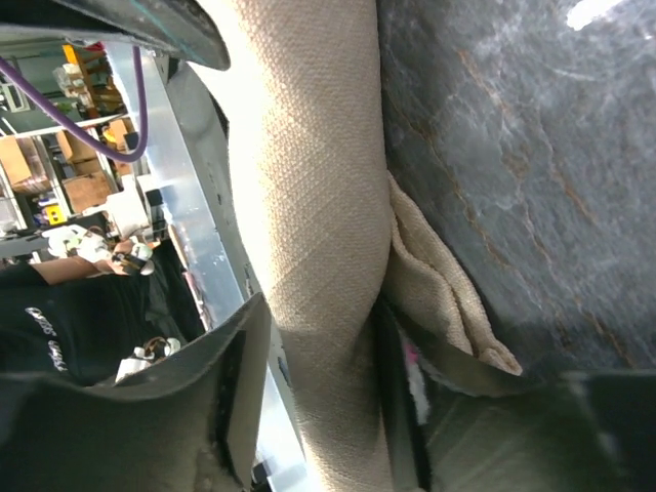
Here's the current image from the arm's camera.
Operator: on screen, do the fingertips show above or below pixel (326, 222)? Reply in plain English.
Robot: In the picture, the fingertips are below pixel (326, 222).
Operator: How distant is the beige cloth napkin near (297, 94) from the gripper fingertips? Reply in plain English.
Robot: Measured from the fingertips, the beige cloth napkin near (297, 94) is 0.079 m away.
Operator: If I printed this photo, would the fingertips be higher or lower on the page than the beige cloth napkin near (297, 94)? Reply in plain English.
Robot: The fingertips are lower in the photo.
